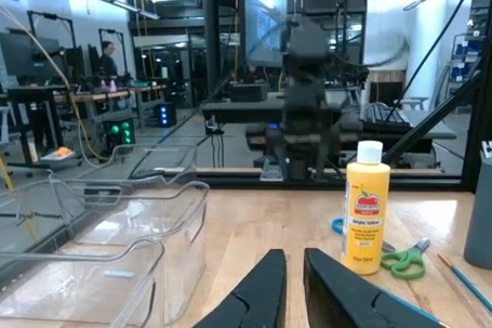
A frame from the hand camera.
Reading the image line by line, starting at the top like a page of text, which of the bottle seen at (367, 172) or the green-handled scissors seen at (398, 260) comes later? the green-handled scissors
From the viewpoint of someone looking back toward the camera, is the bottle seen at (367, 172) on their right or left? left
